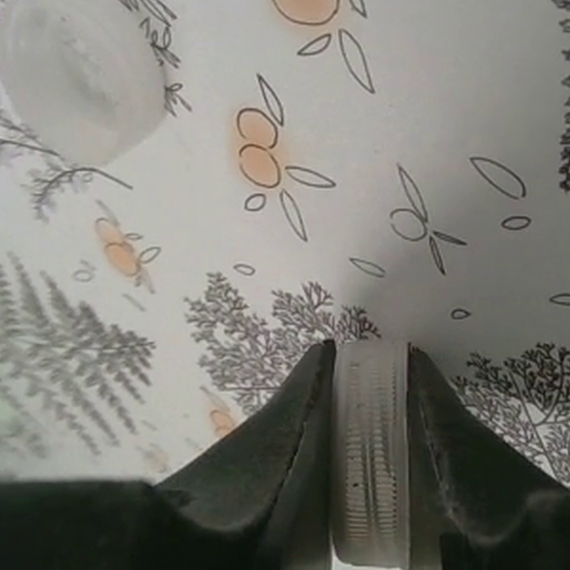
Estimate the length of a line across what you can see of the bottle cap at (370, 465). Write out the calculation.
Actual size ~ 3.9 cm
Opposite edges: (370, 342), (370, 565)
Size in pixels = 565 - 342 = 223 px
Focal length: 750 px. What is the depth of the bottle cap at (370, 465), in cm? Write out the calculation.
Distance from the camera = focal length * actual size / size in pixels = 750 * 3.9 / 223 = 13.1 cm
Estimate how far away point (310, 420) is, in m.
0.10
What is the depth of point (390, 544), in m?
0.13
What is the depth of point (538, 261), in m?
0.12
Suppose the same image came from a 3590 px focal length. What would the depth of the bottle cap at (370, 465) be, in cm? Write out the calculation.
Distance from the camera = focal length * actual size / size in pixels = 3590 * 3.9 / 223 = 62.8 cm
